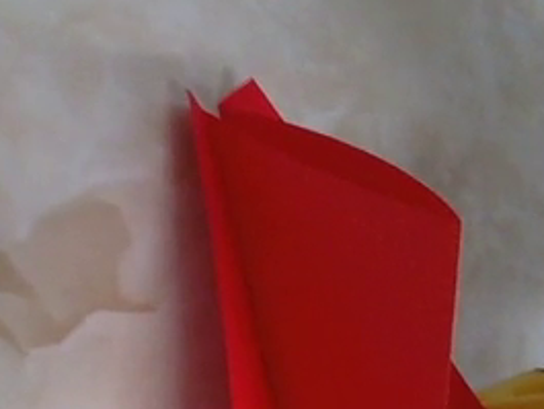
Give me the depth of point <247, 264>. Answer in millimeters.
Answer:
181
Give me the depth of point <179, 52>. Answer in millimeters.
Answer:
193
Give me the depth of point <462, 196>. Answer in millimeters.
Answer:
291
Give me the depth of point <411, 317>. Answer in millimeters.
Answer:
152
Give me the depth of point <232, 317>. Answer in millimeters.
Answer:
182
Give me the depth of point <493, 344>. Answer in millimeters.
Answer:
295
